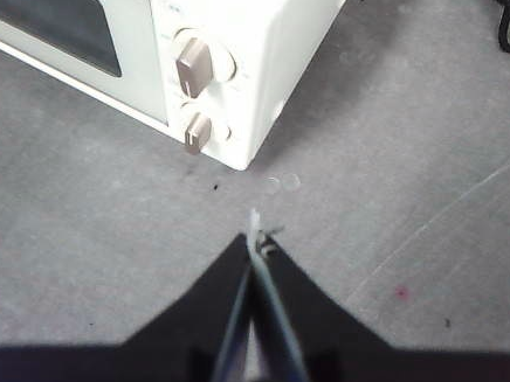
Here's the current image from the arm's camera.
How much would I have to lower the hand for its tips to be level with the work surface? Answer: 25.9 cm
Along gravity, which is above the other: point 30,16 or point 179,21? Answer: point 179,21
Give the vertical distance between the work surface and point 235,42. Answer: 17.6 cm
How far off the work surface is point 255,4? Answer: 20.2 cm
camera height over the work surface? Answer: 38.2 cm
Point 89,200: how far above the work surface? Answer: 0.0 cm
